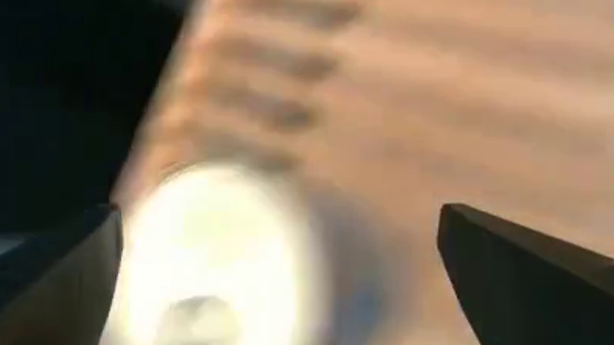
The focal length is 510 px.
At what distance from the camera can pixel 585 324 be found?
7.7cm

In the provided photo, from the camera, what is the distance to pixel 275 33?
10.23 inches

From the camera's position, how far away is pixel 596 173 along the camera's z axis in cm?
18.9

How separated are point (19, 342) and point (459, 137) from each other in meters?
0.181

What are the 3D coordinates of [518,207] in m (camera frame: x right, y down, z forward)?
(0.076, 0.013, 0.198)

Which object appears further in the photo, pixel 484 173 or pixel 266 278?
pixel 484 173

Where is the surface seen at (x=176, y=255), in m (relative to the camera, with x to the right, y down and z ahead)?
(-0.040, 0.025, 0.151)

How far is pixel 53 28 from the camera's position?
105.9 centimetres

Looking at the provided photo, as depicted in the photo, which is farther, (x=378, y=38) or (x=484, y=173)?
(x=378, y=38)

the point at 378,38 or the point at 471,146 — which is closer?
the point at 471,146

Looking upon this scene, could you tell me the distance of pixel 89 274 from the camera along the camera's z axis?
0.279ft

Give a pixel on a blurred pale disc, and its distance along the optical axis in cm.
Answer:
(219, 275), 14.4 cm

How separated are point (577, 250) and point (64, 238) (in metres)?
0.086

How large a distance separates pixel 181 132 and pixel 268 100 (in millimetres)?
57

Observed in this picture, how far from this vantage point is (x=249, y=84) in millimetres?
262

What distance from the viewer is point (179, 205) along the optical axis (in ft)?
0.507

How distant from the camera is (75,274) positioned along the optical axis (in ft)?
0.261

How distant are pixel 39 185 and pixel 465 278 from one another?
1.207 meters
